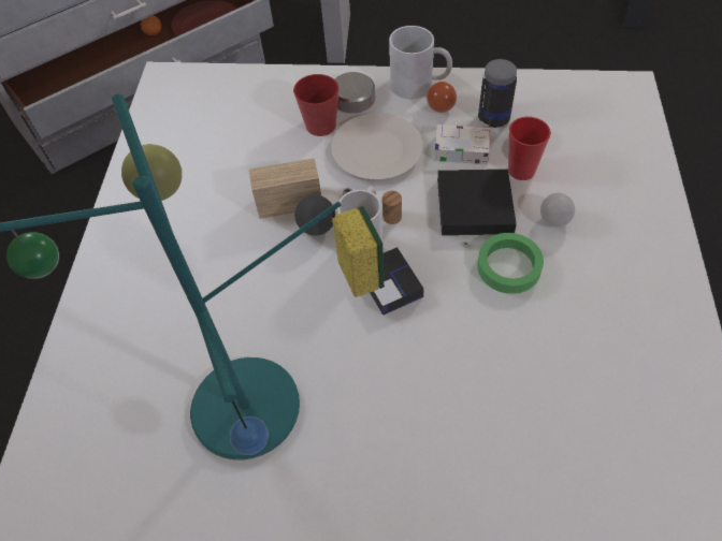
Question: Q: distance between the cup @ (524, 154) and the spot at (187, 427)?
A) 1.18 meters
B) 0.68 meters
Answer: B

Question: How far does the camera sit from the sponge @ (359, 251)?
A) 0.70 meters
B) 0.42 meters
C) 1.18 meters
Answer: A

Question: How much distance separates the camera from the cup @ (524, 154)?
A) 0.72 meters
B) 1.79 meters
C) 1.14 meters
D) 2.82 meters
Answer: C

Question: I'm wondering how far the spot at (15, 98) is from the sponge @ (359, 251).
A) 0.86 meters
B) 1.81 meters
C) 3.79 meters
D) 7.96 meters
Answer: B

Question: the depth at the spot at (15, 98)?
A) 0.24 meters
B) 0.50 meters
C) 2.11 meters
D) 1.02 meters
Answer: C

